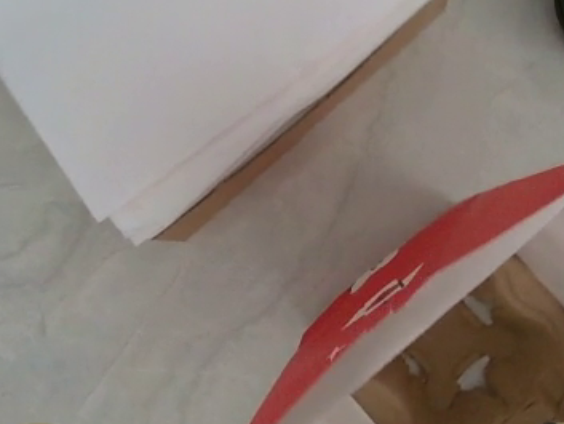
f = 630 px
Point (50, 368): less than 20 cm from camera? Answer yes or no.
no
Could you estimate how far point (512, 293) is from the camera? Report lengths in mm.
Its depth is about 334 mm.
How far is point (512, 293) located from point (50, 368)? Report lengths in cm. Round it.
About 27 cm apart.
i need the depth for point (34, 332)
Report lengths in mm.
Roughly 375 mm from the viewpoint.
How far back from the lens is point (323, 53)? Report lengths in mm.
Maybe 303 mm.
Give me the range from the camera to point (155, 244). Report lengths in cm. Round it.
That's 37 cm.
